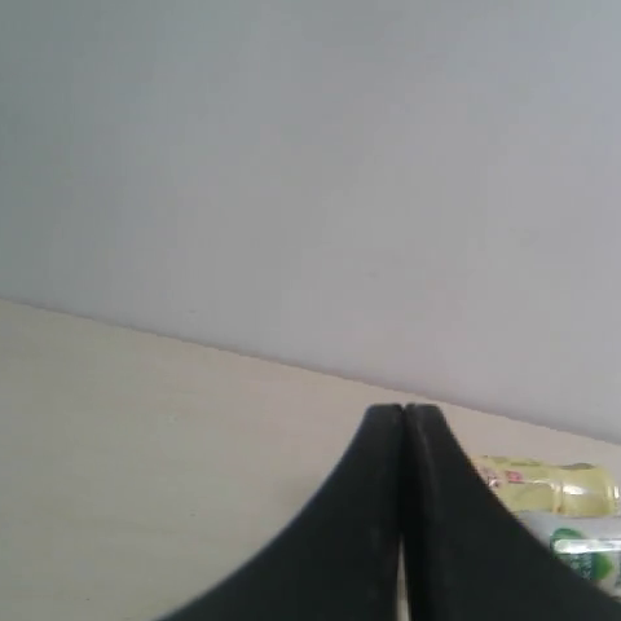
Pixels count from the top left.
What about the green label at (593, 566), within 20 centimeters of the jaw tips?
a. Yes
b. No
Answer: b
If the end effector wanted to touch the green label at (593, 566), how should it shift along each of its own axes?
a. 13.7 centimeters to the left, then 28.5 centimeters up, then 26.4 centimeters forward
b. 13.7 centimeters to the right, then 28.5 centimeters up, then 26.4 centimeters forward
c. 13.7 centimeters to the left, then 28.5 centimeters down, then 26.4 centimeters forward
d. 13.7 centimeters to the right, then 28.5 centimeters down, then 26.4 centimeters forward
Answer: d
